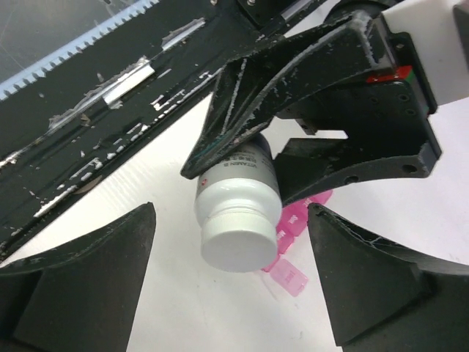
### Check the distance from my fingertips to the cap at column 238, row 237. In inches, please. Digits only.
0.7

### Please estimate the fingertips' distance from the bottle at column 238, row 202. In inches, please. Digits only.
0.3

